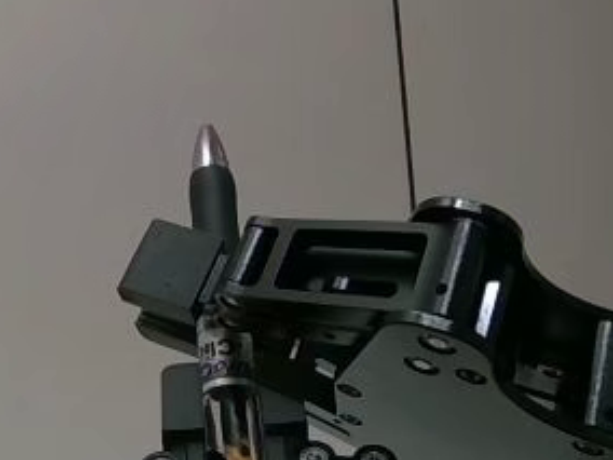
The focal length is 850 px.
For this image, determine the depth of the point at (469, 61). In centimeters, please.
54.6 centimeters
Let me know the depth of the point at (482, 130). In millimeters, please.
567 millimeters
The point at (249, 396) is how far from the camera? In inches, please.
6.7 inches
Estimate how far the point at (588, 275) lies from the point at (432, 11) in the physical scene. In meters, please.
0.271 meters
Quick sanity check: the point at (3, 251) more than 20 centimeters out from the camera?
yes
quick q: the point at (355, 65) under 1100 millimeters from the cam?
yes
